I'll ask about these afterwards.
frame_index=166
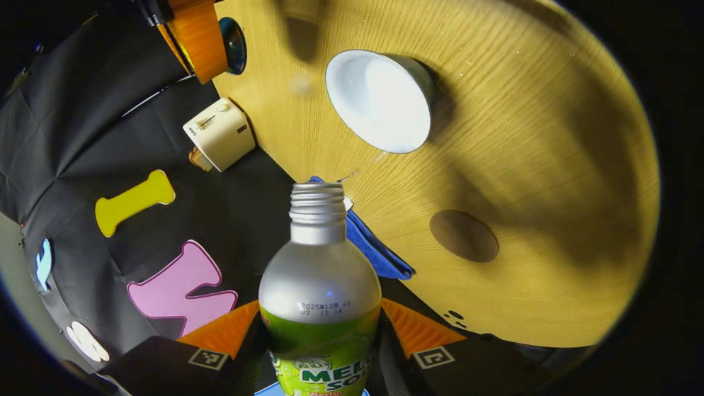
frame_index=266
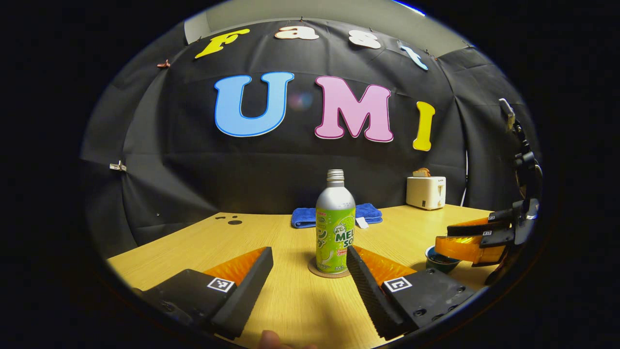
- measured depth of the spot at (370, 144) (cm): 56.4
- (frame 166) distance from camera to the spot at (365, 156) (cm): 27.7
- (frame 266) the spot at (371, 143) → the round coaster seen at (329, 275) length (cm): 53.7
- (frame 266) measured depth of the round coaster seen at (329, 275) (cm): 19.0
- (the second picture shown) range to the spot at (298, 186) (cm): 55.1
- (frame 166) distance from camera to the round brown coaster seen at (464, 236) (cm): 23.6
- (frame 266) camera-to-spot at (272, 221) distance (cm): 48.8
